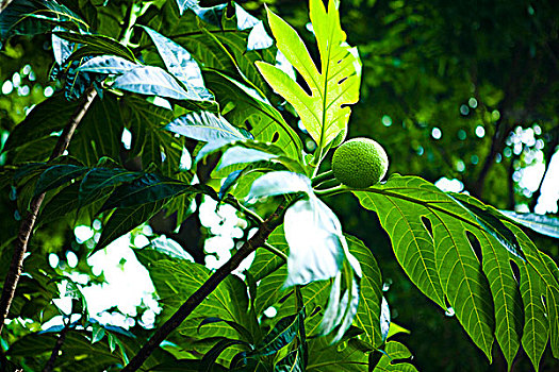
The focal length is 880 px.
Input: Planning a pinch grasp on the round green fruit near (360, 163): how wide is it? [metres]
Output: 0.09
